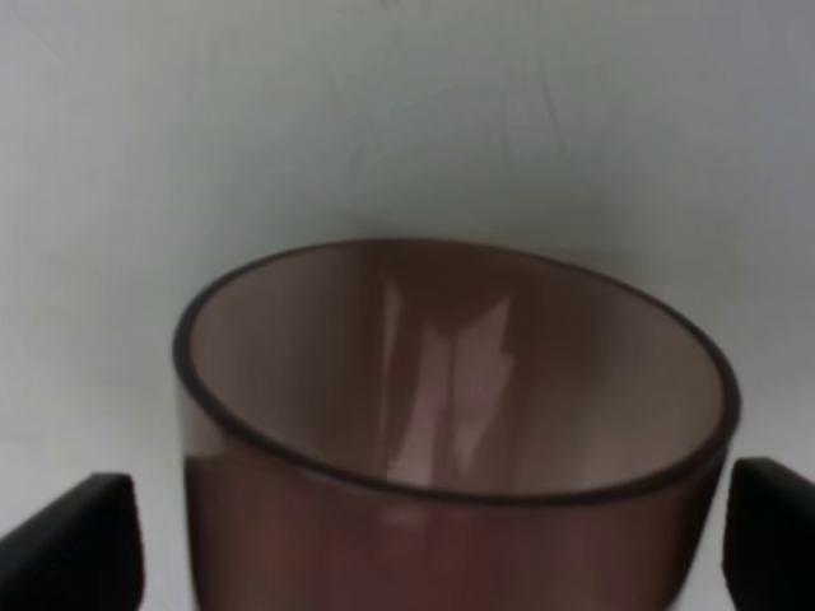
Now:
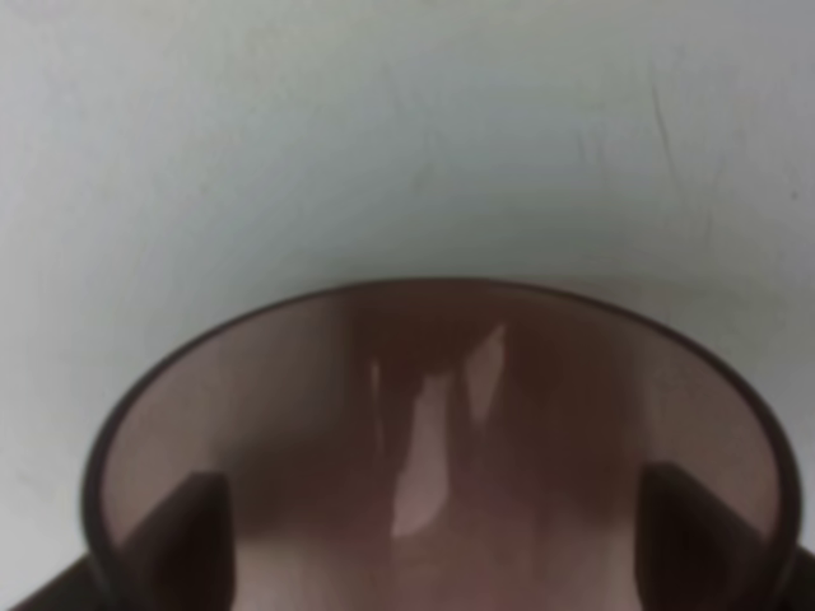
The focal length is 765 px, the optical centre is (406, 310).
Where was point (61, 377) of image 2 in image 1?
[50, 342]
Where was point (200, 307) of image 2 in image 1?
[170, 278]
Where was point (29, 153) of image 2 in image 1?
[23, 147]
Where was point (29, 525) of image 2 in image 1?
[22, 476]
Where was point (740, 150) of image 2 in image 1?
[620, 138]
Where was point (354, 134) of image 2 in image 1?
[298, 127]
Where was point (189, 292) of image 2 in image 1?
[160, 265]
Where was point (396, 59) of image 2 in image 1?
[331, 64]
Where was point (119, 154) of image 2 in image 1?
[98, 147]
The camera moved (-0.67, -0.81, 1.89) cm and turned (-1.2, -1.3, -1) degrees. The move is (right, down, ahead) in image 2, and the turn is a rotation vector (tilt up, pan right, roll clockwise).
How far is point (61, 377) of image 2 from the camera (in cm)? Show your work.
Same point in image 1: (50, 342)
Lens distortion: small
Without the rotation = (50, 342) rotated by (1.2, 1.3, 1) degrees = (71, 320)
Parallax in y = 320 - 377 = -57 px
Pixels from centre = 320 - 310 = 10 px
Depth = (focal length * move down - pixels from centre * move ahead) / parallax = (765 * (-0.81) - 10 * 1.89) / (-57) = (-619.65 - 18.9) / (-57) = -638.55 / (-57) = 11.2 cm
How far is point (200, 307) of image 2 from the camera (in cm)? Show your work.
Same point in image 1: (170, 278)
Lens distortion: small
Without the rotation = (170, 278) rotated by (1.2, 1.3, 1) degrees = (189, 258)
Parallax in y = 258 - 307 = -49 px
Pixels from centre = 258 - 310 = -52 px
Depth = (focal length * move down - pixels from centre * move ahead) / parallax = (765 * (-0.81) - (-52) * 1.89) / (-49) = (-619.65 - (-98.28)) / (-49) = -521.37 / (-49) = 10.6 cm
